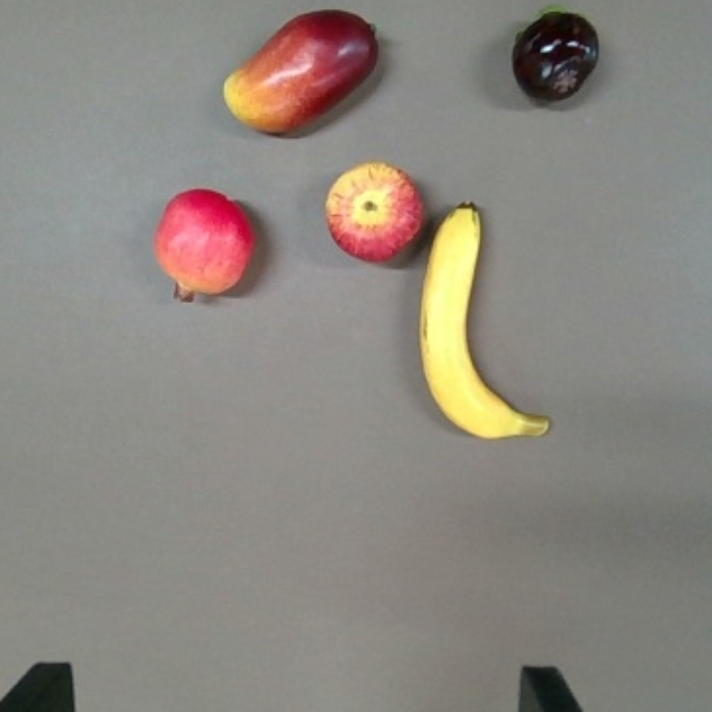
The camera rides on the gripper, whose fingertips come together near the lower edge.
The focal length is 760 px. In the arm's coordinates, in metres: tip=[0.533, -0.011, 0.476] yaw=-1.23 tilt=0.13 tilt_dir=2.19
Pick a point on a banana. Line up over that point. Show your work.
Banana: pixel (469, 402)
Going straight down, the gripper lands at: (401, 422)
Error right in the image ~ 0.055 m
Error up in the image ~ 0.020 m
Image right, in the arm's axes = (cos(yaw), sin(yaw)) = (cos(-1.23), sin(-1.23)) = (0.334, -0.942)
Image up, in the arm's axes = (-sin(yaw), cos(yaw)) = (0.942, 0.334)
Move = error right * image right + error up * image up = 0.055 * (0.334, -0.942) + 0.020 * (0.942, 0.334) = (0.037, -0.045) m
Target = tip + move = (0.533, -0.011) + (0.037, -0.045) = (0.570, -0.056) m
Distance to move = sqrt(0.037**2 + (-0.045)**2) = 0.058 m
Lined up before the move (within 0.02 m)? 0.058 >= 0.02, so no
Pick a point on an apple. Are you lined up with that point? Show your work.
Apple: pixel (373, 207)
Going straight down, the gripper lands at: (401, 422)
Error right in the image ~ -0.015 m
Error up in the image ~ 0.167 m
Image right, in the arm's axes = (cos(yaw), sin(yaw)) = (cos(-1.23), sin(-1.23)) = (0.334, -0.942)
Image up, in the arm's axes = (-sin(yaw), cos(yaw)) = (0.942, 0.334)
Move = error right * image right + error up * image up = -0.015 * (0.334, -0.942) + 0.167 * (0.942, 0.334) = (0.152, 0.070) m
Target = tip + move = (0.533, -0.011) + (0.152, 0.070) = (0.685, 0.059) m
Distance to move = sqrt(0.152**2 + 0.070**2) = 0.167 m
Lined up (within 0.02 m)? 0.167 >= 0.02, so no
